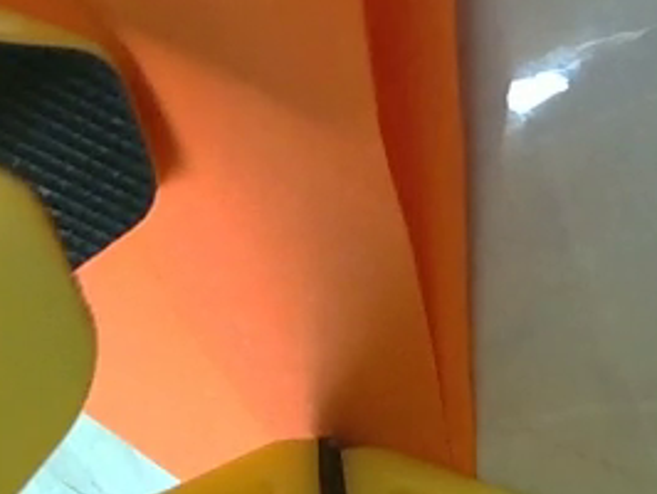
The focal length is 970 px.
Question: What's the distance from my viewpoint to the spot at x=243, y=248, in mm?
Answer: Approx. 85 mm.

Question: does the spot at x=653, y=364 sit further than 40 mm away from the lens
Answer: Yes.

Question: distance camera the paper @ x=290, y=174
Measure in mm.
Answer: Approx. 75 mm.

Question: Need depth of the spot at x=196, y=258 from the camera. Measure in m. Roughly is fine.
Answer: Approx. 0.09 m.

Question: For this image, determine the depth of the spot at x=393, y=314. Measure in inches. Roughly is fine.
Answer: Approx. 3 in.

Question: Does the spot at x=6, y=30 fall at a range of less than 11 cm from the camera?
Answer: Yes.

